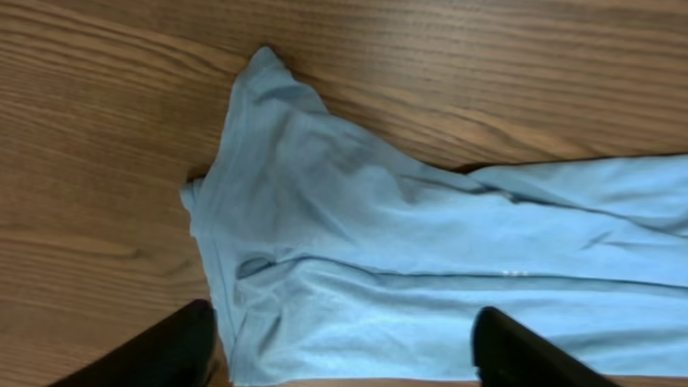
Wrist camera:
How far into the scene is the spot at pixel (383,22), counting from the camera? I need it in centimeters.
21.2
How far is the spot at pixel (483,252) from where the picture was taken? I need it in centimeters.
27.4
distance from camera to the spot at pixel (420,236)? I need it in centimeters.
26.9
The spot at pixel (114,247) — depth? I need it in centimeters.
27.7
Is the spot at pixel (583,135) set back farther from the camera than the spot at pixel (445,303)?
No
